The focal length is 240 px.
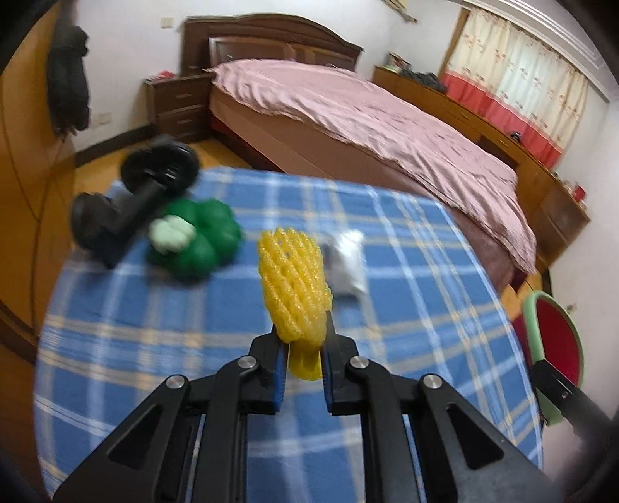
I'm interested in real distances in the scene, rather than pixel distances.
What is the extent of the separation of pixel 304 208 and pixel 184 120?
1517 mm

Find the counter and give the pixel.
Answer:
(406, 310)

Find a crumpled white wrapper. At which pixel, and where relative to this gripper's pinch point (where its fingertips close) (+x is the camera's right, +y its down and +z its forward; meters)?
(348, 267), offset (0.037, -0.025, 0.076)

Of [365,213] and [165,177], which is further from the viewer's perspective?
[365,213]

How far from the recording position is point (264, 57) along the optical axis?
56.96 inches

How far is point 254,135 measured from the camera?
1.131 m

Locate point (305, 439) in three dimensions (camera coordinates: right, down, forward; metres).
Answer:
(-0.001, 0.129, 0.132)

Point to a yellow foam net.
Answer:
[294,286]

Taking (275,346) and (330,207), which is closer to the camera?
(275,346)

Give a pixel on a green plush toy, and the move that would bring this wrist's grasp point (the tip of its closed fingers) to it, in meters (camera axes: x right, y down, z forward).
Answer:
(194, 244), offset (-0.095, -0.045, 0.056)

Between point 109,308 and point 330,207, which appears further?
point 330,207

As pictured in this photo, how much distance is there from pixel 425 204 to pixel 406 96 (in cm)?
305.6

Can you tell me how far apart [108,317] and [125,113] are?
1836 mm

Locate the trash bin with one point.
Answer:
(530,329)

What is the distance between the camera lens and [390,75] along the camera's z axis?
2.398 m

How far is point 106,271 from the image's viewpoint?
17.3 cm

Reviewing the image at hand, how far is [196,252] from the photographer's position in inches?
7.27

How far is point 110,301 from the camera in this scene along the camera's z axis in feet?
0.517

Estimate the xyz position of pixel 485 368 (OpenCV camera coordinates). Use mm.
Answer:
(201, 127, 188)

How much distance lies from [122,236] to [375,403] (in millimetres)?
233

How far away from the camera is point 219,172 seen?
0.303m

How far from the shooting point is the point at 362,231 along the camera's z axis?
0.287 meters
